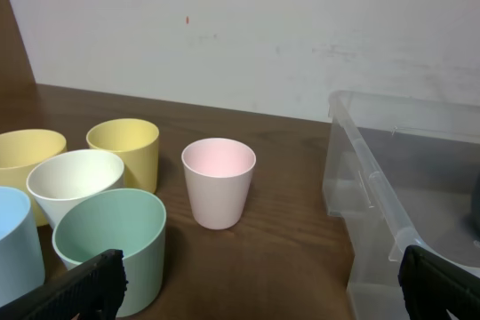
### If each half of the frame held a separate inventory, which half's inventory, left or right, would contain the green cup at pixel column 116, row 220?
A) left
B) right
A) left

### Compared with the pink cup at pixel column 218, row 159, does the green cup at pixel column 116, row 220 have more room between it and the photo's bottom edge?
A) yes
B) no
B) no

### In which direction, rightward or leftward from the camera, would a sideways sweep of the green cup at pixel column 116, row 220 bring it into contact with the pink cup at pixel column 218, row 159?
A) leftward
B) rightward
B) rightward

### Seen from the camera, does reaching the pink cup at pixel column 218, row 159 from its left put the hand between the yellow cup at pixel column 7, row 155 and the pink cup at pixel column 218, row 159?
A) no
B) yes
B) yes

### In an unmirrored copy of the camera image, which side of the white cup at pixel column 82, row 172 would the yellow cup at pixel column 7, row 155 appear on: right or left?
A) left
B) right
A) left

